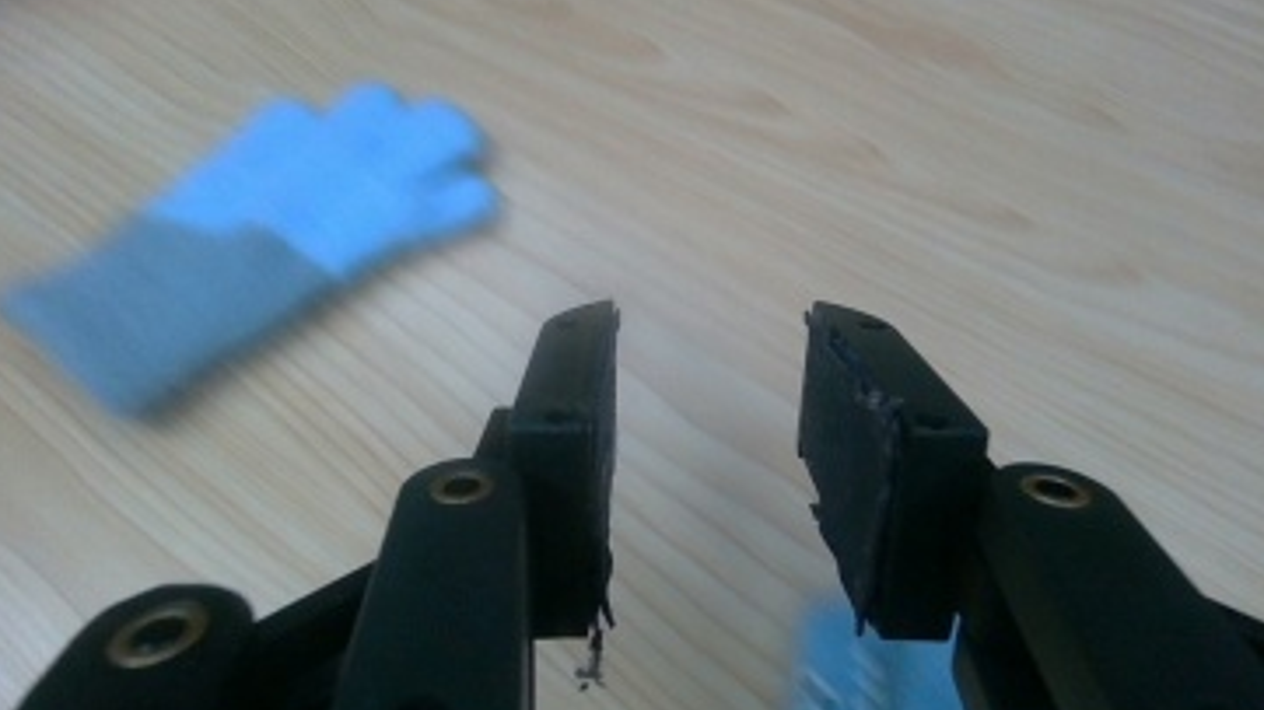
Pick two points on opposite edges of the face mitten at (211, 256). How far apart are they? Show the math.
Actual size ≈ 13.0 cm
Endpoints: (45, 353), (460, 113)
Apparent size = sqrt((460 - 45)^2 + (353 - 113)^2) = 479 px
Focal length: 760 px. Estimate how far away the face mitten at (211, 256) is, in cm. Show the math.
Depth = focal length * actual size / apparent size = 760 * 13.0 / 479 = 20.6 cm
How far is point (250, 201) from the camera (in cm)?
22.2
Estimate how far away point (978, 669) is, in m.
0.068
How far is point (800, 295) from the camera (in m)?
0.216
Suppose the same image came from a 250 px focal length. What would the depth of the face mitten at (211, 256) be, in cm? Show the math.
Depth = focal length * actual size / apparent size = 250 * 13.0 / 479 = 6.8 cm
